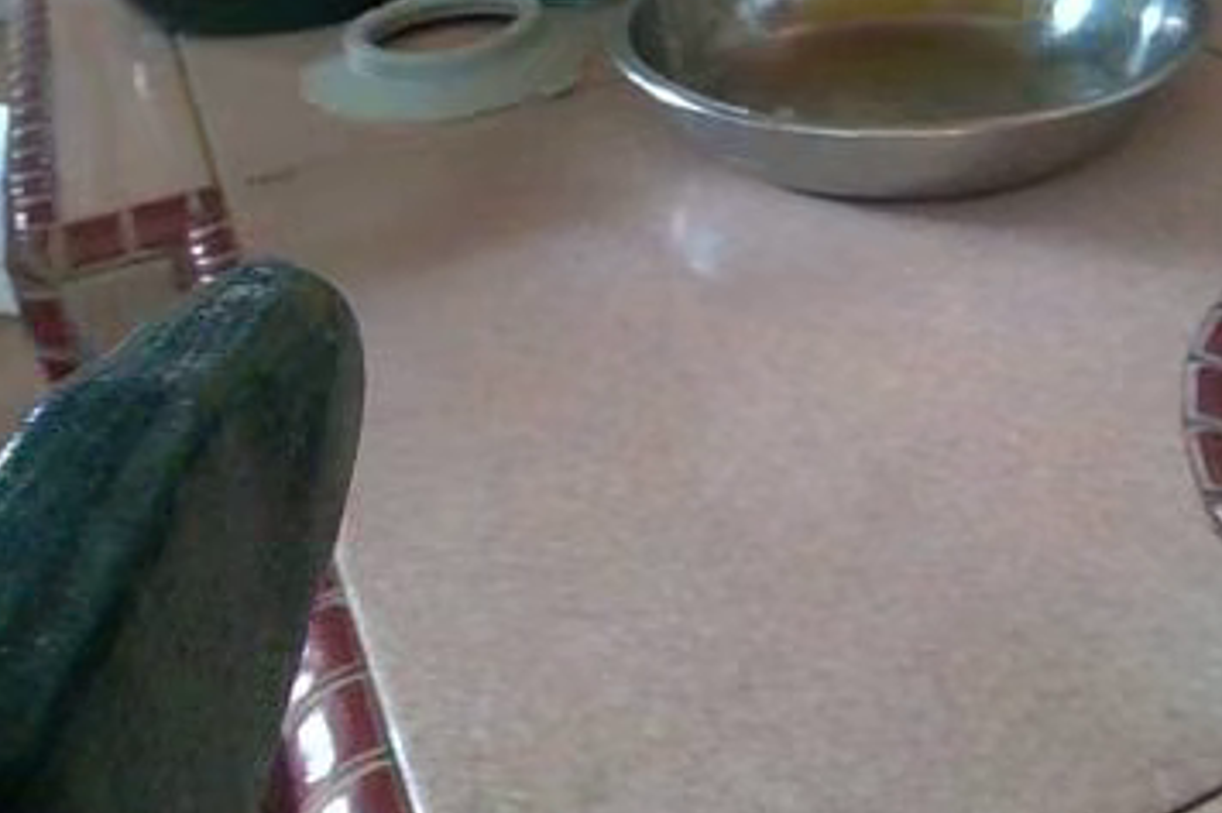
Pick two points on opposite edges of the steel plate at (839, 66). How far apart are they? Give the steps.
Physical size ≈ 14.5 cm
Edge pixels: (628, 85), (1203, 36)
Size in the image = √((1203 − 628)² + (85 − 36)²) = 577 px
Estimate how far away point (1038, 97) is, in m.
0.383
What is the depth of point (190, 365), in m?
0.079
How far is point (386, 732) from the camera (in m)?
0.223
